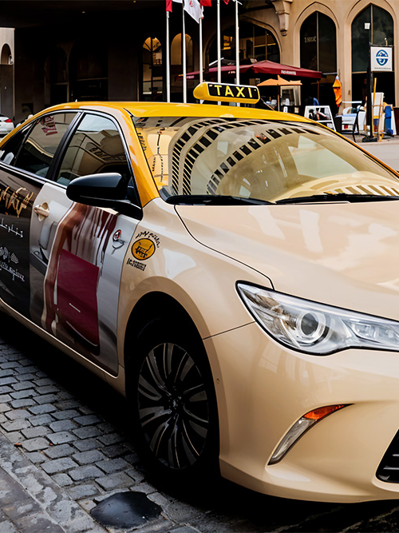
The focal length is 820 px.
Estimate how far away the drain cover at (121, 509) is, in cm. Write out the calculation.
Edge pixels: (95, 520), (152, 501)
Real size ≈ 23.8 cm
Size in the image = √((152 − 95)² + (520 − 501)²) = 60 px
Distance from the camera = focal length × real size / size in the image = 820 × 23.8 / 60 = 325.3 cm
